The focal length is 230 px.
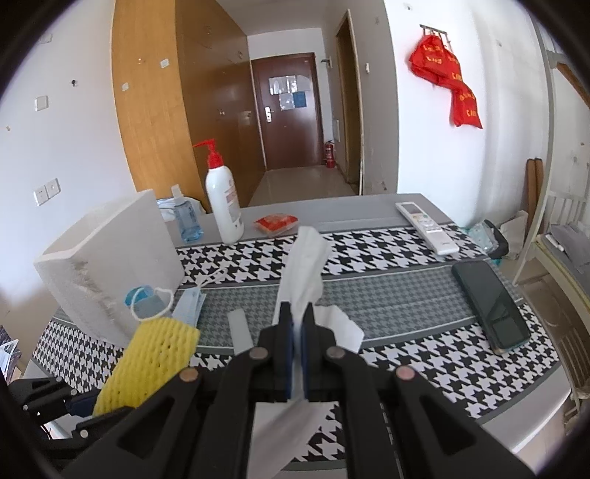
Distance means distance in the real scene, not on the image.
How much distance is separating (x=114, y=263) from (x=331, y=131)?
383.7 cm

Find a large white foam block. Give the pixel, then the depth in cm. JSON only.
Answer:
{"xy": [111, 265], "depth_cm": 19.1}

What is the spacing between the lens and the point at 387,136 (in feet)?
4.117

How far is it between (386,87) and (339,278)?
4.525 feet

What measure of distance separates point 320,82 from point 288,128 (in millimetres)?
973

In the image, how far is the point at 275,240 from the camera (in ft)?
1.376

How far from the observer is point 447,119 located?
3.192 ft

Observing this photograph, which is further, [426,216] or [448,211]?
[448,211]

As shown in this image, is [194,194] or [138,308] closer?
[138,308]

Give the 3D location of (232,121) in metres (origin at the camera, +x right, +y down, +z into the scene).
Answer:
(-0.660, -1.349, 2.022)

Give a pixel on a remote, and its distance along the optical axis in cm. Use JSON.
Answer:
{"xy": [428, 227], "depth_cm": 36.3}

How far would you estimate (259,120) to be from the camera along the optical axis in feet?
10.702

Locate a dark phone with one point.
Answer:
(490,306)

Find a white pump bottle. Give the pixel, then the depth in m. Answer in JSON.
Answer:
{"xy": [223, 199], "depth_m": 0.377}

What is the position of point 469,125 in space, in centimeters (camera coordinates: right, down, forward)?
(113.1, -81.1, 96.3)

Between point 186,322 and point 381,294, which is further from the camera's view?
point 381,294

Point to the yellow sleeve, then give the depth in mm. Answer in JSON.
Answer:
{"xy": [155, 357], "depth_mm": 121}

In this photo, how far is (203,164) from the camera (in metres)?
1.416

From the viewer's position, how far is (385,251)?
0.350m

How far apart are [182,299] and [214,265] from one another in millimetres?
101

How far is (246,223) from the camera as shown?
1.600 ft

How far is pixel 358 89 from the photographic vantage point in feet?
5.112

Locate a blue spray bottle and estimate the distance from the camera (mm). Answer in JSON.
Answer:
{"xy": [186, 217], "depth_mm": 429}
